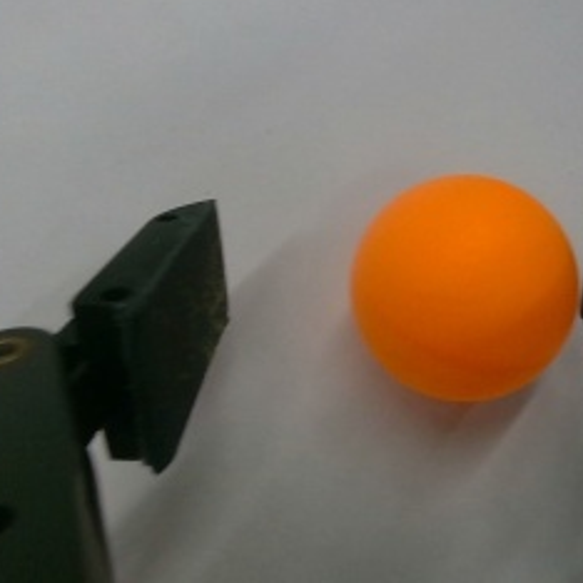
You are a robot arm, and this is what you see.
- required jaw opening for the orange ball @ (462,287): 36mm
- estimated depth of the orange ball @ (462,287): 79mm
